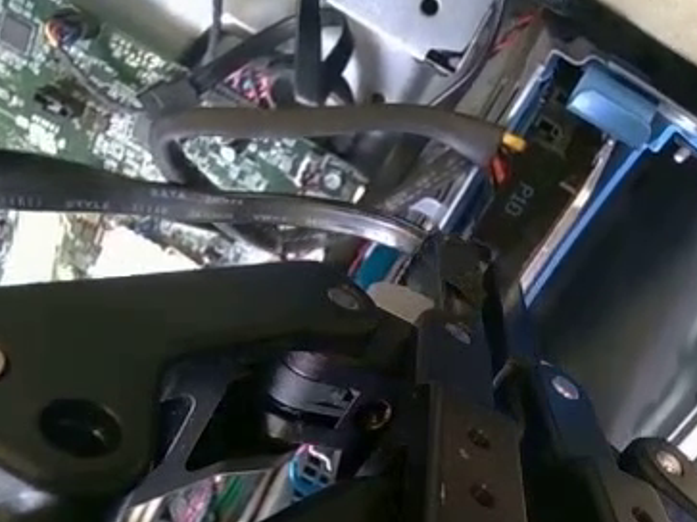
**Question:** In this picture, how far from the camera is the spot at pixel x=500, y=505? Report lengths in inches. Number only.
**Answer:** 3

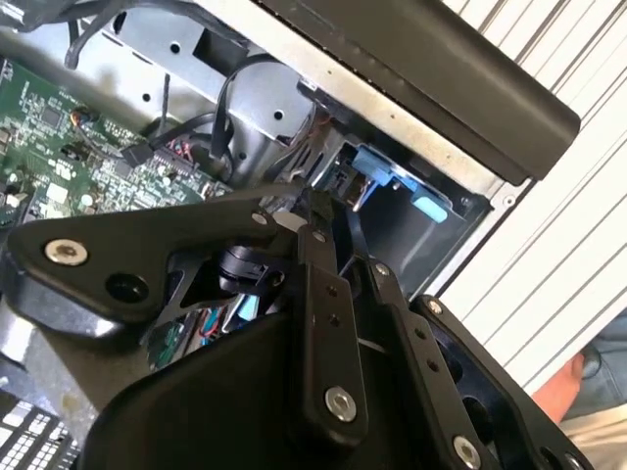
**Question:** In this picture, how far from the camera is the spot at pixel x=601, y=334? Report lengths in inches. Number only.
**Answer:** 24

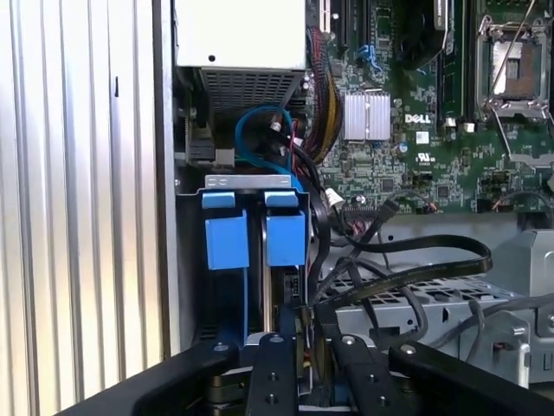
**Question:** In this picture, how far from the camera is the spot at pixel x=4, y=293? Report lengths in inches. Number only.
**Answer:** 12

